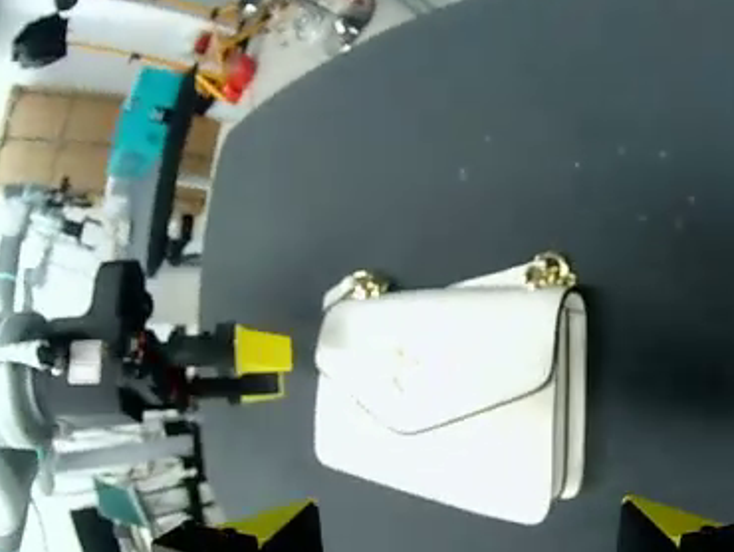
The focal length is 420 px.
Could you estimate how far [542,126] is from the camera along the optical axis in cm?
26.9

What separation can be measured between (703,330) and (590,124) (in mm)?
154

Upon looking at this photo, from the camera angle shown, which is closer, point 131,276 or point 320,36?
point 131,276

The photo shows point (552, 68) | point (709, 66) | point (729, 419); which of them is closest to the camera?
point (729, 419)

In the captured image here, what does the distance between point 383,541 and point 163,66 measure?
3.393 meters

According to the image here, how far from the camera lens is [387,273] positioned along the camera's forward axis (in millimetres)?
366

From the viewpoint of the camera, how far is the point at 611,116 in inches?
9.06

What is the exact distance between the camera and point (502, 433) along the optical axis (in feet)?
0.686

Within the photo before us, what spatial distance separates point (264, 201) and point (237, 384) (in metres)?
0.316

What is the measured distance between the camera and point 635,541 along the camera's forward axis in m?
0.073

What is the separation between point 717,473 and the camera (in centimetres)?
15.2

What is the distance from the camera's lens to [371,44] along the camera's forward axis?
44.1cm

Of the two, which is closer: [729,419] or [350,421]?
[729,419]

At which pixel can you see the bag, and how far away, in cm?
[449,398], 23.4 cm

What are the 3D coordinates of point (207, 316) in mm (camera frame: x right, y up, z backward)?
(-282, -60, -698)

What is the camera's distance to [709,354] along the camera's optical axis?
0.558ft

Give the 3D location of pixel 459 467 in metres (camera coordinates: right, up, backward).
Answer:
(0.052, -0.113, -0.226)

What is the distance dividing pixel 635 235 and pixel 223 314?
584mm
